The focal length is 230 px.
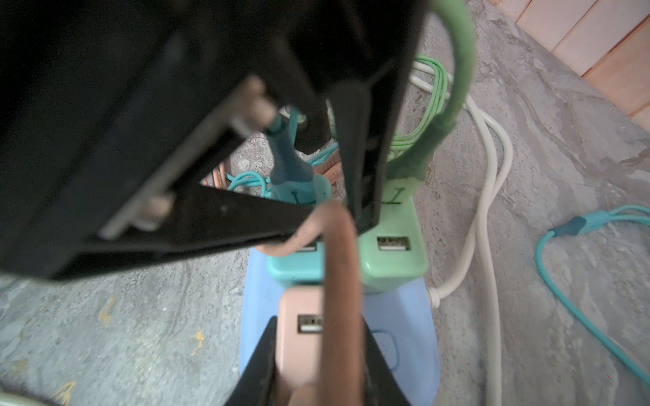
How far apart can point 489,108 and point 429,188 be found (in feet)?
0.403

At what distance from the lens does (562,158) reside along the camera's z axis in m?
0.202

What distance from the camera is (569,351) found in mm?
136

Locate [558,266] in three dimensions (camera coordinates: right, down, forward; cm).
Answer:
(17.4, 4.5, 15.9)

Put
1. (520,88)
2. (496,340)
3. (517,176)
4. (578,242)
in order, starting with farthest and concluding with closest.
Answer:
(520,88) > (517,176) > (578,242) > (496,340)

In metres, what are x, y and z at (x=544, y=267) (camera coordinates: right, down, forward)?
(0.165, 0.045, 0.158)

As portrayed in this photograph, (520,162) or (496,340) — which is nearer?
(496,340)

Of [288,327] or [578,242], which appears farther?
[578,242]

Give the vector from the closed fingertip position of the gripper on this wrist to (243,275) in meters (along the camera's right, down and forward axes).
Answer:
(-0.043, -0.002, 0.059)

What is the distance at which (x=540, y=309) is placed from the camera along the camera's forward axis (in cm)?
14.6

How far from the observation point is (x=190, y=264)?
6.15 inches

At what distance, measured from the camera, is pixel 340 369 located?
0.187 feet

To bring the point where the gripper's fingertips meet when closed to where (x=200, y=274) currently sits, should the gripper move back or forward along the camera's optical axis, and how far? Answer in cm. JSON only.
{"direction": "forward", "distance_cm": 5.9}

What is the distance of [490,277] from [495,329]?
0.096 feet

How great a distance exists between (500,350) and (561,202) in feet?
0.423

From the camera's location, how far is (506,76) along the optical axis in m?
0.253

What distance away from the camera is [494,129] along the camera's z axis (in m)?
0.213

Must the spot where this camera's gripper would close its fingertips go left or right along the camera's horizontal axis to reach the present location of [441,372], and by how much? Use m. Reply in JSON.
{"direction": "right", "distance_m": 0.078}

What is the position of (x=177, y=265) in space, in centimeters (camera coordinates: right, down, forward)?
(-9.0, 4.3, 15.6)

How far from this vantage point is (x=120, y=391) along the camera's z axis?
0.125 metres

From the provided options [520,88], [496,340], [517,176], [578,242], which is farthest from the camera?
[520,88]

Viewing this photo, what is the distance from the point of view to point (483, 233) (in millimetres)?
166

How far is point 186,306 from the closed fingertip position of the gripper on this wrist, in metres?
0.092

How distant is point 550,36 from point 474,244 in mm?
339

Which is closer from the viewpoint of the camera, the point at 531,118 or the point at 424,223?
the point at 424,223

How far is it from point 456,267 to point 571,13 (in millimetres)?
362

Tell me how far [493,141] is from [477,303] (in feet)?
0.467
